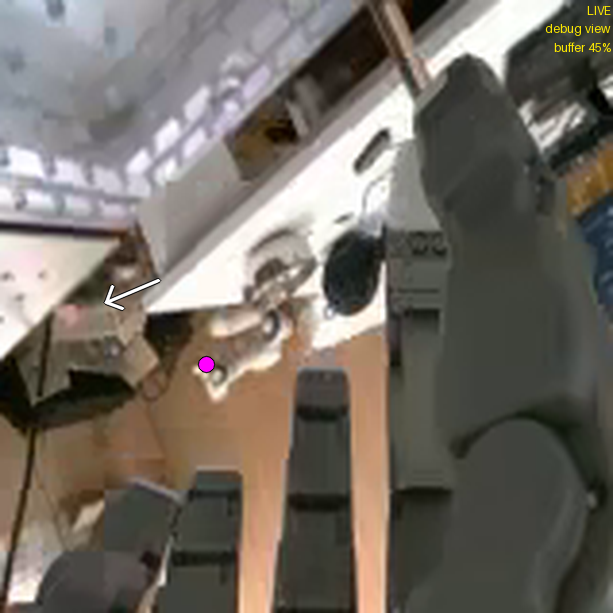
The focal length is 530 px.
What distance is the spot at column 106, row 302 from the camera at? 2.10m, roughly.
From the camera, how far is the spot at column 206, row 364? Depth: 2.76m.
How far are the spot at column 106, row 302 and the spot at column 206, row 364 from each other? 0.75m or so.
